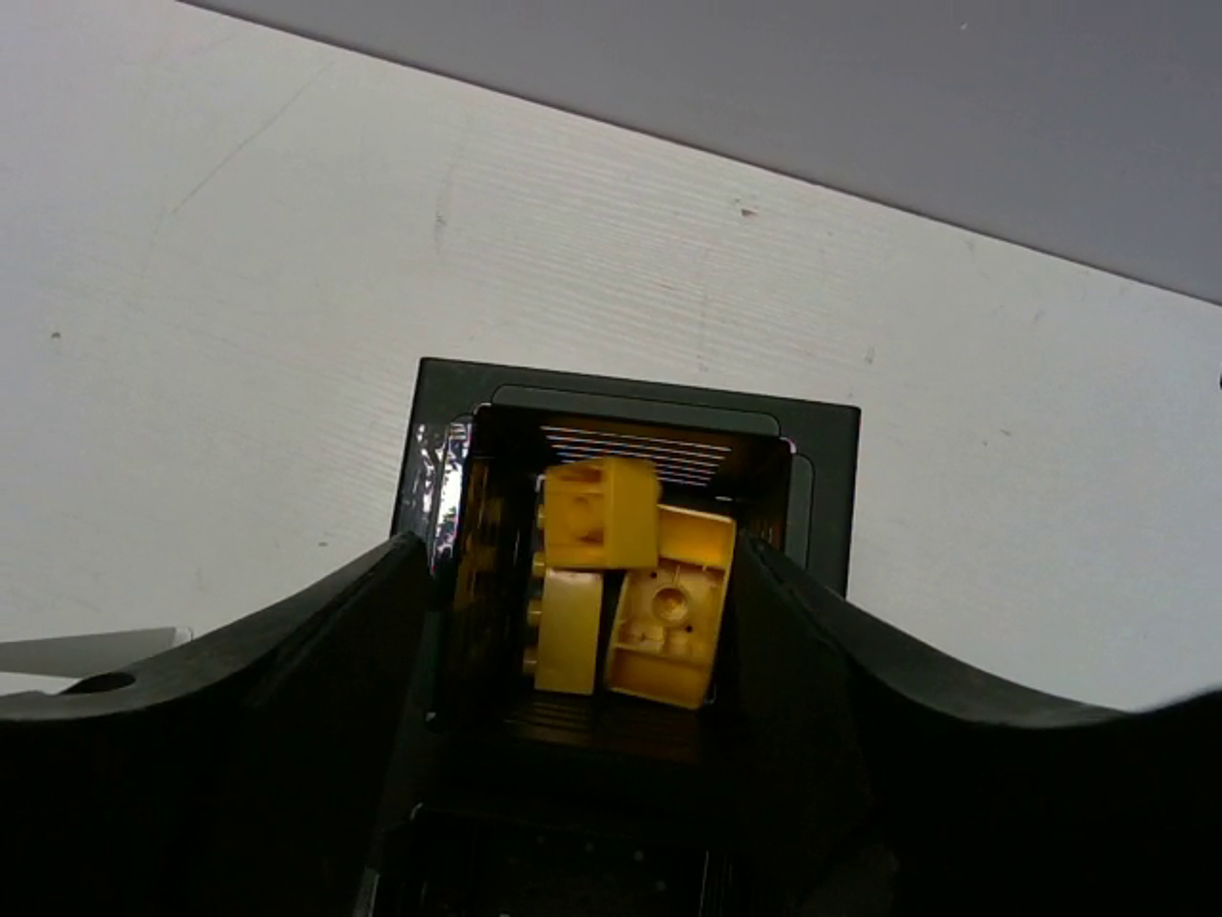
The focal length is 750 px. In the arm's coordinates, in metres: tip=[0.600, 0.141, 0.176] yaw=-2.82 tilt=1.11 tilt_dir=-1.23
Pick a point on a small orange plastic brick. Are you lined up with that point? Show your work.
Small orange plastic brick: at (600, 501)
Going straight down, the gripper lands at: (599, 581)
Offset right in the picture ≈ 0.001 m
Offset up in the picture ≈ 0.022 m
Picture right, in the arm's axes = (cos(yaw), sin(yaw)) = (cos(-2.82), sin(-2.82)) = (-0.949, -0.316)
Picture up, in the arm's axes = (-sin(yaw), cos(yaw)) = (0.316, -0.949)
Move = offset right * picture right + offset up * picture up = 0.001 * (-0.949, -0.316) + 0.022 * (0.316, -0.949) = (0.006, -0.021) m
Target = tip + move = (0.600, 0.141) + (0.006, -0.021) = (0.606, 0.120) m
Distance to move = sqrt(0.006^2 + (-0.021)^2) = 0.022 m
Lined up (within 0.02 m)? 0.022 >= 0.02, so no
